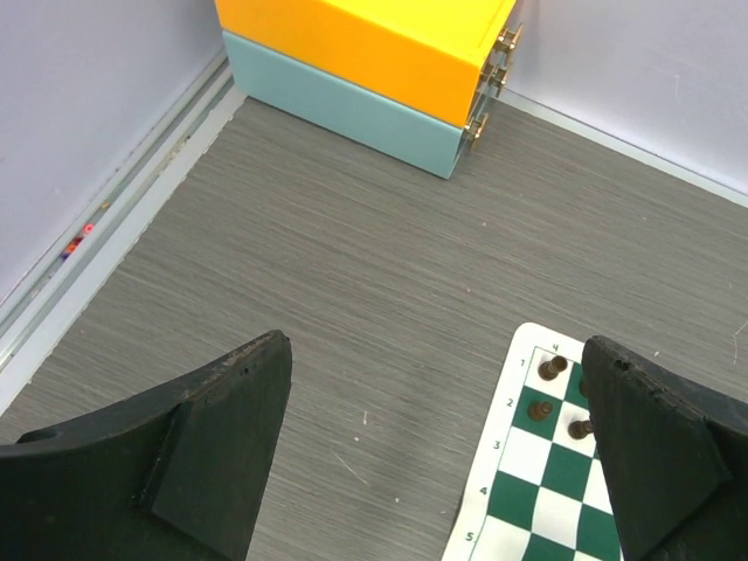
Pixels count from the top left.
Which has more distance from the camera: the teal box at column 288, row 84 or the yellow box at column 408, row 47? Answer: The teal box
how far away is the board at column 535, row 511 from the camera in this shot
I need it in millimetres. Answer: Around 397 millimetres
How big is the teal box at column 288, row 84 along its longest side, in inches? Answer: Around 9 inches
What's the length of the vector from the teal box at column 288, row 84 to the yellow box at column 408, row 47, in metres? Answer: Around 0.14 metres
